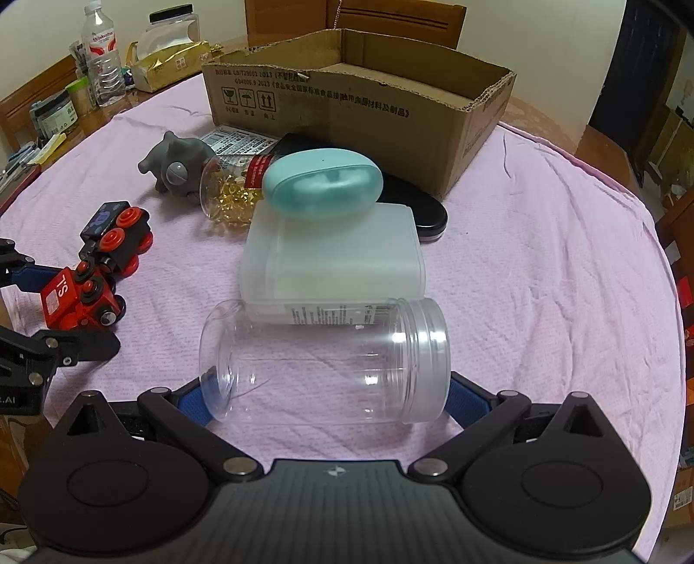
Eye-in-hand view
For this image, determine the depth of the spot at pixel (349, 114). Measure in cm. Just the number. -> 20.1
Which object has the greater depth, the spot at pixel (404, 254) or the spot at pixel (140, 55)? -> spot at pixel (140, 55)
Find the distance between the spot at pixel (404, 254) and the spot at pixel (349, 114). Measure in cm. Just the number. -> 12.6
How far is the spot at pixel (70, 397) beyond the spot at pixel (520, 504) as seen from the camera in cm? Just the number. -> 9.1
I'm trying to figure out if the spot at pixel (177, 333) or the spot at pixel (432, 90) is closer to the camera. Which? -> spot at pixel (177, 333)
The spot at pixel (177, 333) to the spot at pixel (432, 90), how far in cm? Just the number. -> 39.0
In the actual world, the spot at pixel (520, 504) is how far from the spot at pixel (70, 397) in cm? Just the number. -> 20.8
